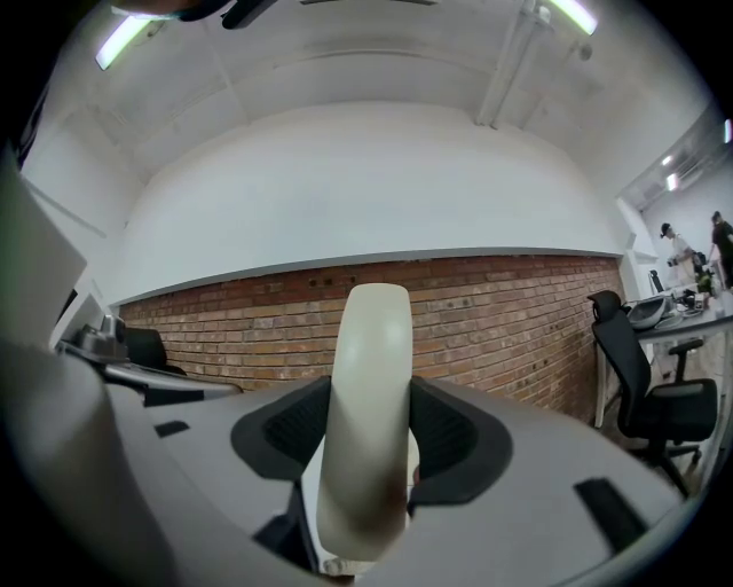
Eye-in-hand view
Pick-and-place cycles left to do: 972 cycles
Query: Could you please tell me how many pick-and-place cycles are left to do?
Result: There are 972 cycles left to do.
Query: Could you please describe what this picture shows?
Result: A wide-angle view shows a gripper holding a long, cream-coloured object with rounded ends in a room with a white upper wall and brick below, while two people stand near a desk in the background on the right.
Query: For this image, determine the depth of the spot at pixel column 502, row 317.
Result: 77.6 cm
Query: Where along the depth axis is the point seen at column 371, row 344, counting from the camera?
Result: 11.2 cm
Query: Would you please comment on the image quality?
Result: The photo has strong fisheye distortion with dark corners, and it looks a little soft.
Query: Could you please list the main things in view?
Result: Gripper, cream-coloured object, brick wall, office chairs, desk, ceiling lights, people
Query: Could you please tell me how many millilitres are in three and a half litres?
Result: There are 3,500 millilitres in three and a half litres.
